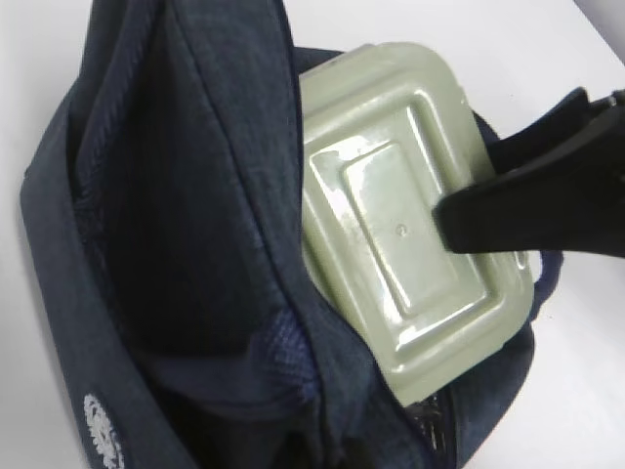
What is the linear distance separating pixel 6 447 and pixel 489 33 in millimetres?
615

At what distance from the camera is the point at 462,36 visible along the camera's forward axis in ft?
1.86

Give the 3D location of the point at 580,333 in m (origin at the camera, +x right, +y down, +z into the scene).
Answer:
(0.233, 0.100, 0.422)

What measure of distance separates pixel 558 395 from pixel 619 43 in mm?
603

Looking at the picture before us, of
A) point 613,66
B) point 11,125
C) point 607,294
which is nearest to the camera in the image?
point 11,125

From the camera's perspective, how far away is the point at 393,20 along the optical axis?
20.84 inches

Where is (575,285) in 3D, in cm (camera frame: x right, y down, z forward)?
(24.2, 6.2, 44.7)

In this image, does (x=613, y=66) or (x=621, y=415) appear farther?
(x=613, y=66)

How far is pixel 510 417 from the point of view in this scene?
357 mm

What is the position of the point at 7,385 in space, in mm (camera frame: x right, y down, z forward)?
(-160, 87, 253)

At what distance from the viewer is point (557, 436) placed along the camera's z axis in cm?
36.5

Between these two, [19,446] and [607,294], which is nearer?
[19,446]

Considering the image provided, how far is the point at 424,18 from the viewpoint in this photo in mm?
555

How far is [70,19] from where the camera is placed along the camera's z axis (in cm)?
37.1

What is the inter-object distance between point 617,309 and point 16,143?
1.688 ft

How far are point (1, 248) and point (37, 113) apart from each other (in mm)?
99

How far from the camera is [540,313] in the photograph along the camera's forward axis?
41.5cm

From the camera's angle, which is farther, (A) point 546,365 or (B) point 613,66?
(B) point 613,66

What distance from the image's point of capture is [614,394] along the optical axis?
15.92 inches

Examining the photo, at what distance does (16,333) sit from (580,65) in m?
0.70

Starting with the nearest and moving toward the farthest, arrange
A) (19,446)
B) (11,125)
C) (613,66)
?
(19,446), (11,125), (613,66)

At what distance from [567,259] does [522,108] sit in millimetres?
184

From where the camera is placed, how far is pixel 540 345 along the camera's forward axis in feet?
1.31
